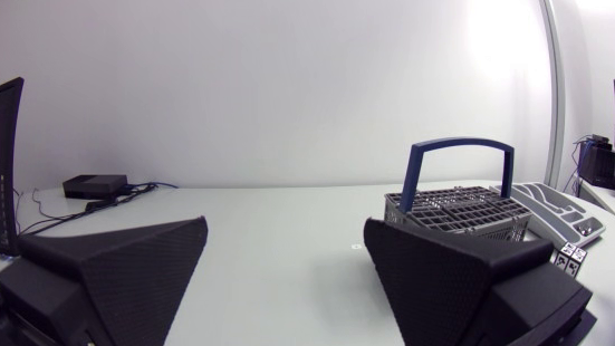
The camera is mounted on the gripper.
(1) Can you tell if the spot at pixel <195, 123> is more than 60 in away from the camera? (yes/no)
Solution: No.
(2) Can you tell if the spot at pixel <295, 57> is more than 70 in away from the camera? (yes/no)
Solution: No.
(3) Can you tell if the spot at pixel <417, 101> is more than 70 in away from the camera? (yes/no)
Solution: No.
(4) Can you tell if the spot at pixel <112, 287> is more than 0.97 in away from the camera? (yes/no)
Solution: Yes.
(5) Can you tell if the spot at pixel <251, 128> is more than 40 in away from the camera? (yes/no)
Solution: No.
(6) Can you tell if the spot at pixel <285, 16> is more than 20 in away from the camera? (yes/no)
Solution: Yes.
